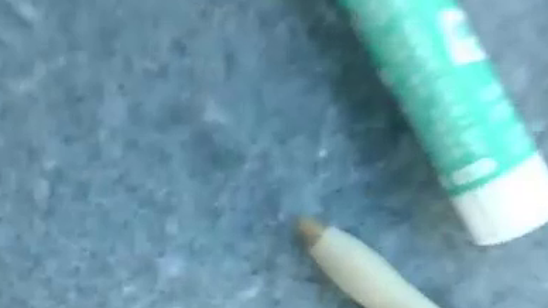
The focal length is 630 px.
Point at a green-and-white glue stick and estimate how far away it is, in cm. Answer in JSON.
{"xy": [411, 26], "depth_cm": 12.3}
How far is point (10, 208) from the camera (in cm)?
13.8
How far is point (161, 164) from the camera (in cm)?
13.9
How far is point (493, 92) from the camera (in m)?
0.127
